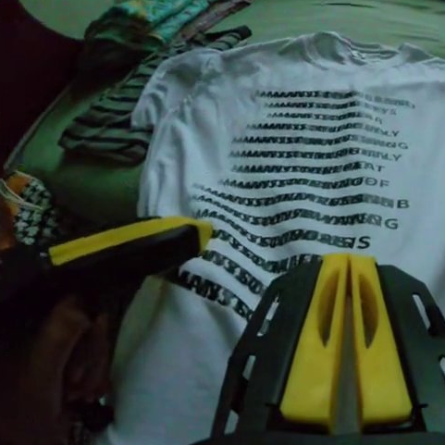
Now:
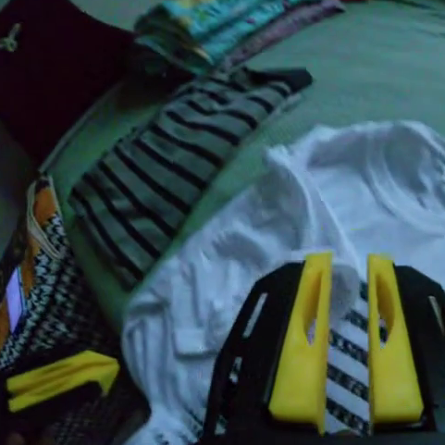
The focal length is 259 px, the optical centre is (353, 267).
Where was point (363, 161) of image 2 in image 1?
[302, 49]
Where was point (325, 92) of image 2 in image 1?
[261, 37]
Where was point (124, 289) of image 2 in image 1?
[131, 165]
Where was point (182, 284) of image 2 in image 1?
[192, 132]
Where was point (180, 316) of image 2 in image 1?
[194, 148]
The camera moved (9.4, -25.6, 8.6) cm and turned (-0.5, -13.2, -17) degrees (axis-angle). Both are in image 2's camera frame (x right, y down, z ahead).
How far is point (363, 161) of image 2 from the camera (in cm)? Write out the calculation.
Same point in image 1: (302, 49)
Lens distortion: too large to triangulate
Depth ≈ 26.4 cm
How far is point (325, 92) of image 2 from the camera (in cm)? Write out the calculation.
Same point in image 1: (261, 37)
Lens distortion: too large to triangulate
Depth ≈ 34.3 cm
